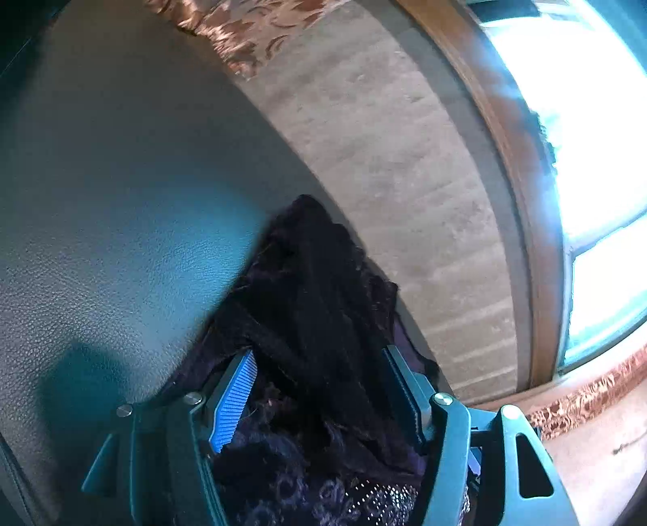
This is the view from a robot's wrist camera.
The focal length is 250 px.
The nearer to the camera, of pixel [206, 363] and the dark purple velvet garment at [319, 307], is pixel [206, 363].
From the lens, the dark grey padded table at [121, 226] is about 101 mm away.
The distance from the camera to pixel [126, 347] comes out to 87 mm.
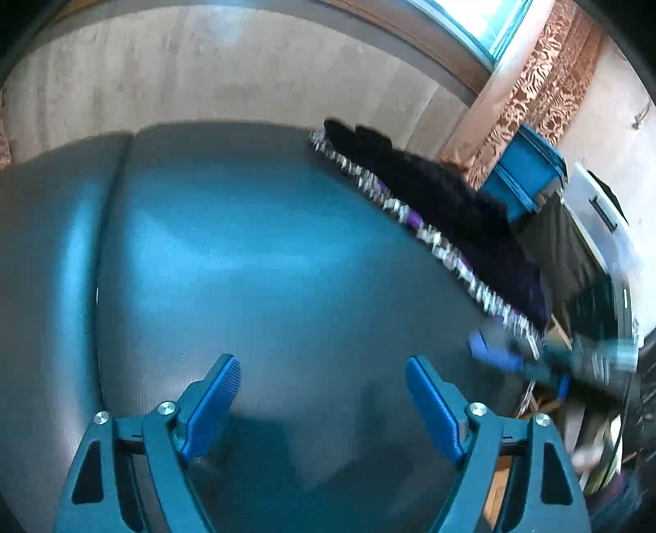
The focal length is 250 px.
The nearer to the camera, of pixel [407, 80] and pixel [465, 361], is pixel [465, 361].
From the lens, the bench at [254, 254] is about 196 mm away.
The distance from the camera to pixel [355, 152] comes out to 331 mm.
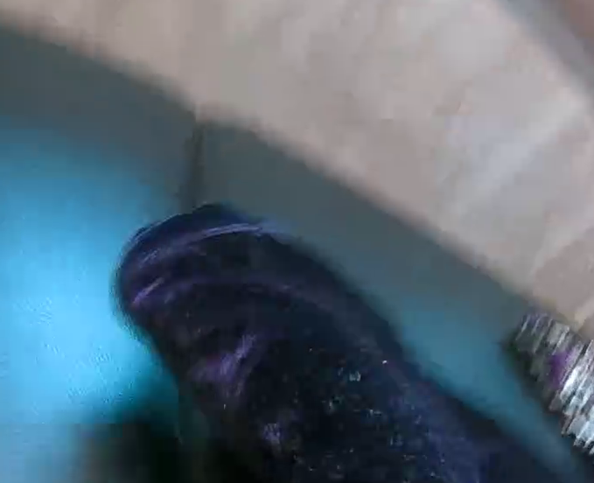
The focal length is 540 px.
The nearer to the camera, of the pale wall at [400, 55] and pixel [436, 332], is pixel [436, 332].
From the lens, pixel [179, 167] is about 393 mm away.
The distance from the camera to pixel [513, 171] comes out to 737 mm.
